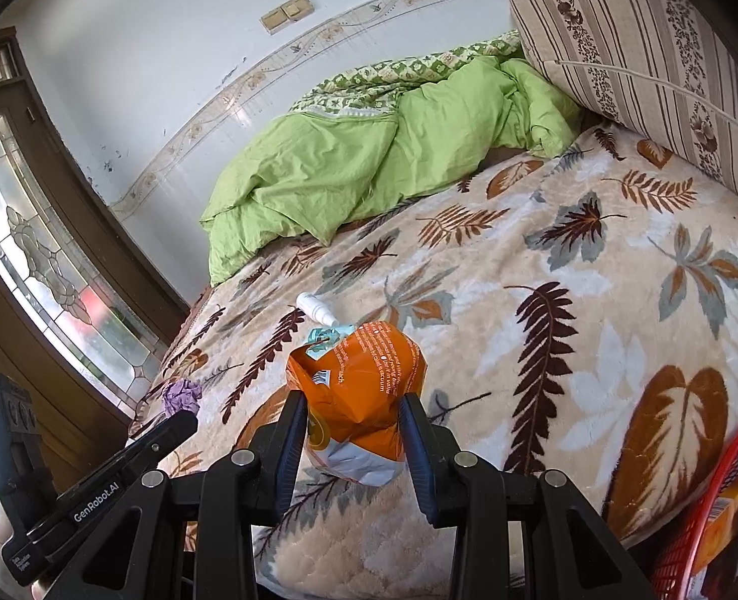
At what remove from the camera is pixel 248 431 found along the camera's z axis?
326 mm

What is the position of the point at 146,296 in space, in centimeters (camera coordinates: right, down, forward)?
(-90.5, -2.5, 102.6)

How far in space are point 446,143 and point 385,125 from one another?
14.8cm

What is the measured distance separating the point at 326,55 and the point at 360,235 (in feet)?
2.209

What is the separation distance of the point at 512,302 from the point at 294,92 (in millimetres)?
948

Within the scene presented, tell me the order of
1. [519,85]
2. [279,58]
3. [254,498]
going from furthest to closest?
[279,58] → [519,85] → [254,498]

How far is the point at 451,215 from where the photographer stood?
51.9 cm

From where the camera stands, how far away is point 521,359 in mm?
237

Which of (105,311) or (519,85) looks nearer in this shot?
(519,85)

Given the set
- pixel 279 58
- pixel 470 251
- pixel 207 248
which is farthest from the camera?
pixel 207 248

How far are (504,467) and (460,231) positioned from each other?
1.171 feet

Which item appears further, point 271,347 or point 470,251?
point 271,347

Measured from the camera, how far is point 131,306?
3.085 feet

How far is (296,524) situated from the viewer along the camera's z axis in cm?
21.2

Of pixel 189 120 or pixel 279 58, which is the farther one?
pixel 189 120

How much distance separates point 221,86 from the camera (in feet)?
2.597

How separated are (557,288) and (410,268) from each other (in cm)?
22.1

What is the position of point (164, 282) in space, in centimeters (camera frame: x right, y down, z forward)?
(-87.5, -8.8, 111.6)

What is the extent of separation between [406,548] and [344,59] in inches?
44.30

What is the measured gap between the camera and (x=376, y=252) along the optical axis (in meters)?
0.543

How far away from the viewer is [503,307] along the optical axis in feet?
0.976

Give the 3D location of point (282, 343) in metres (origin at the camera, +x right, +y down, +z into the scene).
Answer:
(-0.132, 0.067, 0.457)

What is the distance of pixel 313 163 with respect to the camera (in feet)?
2.141
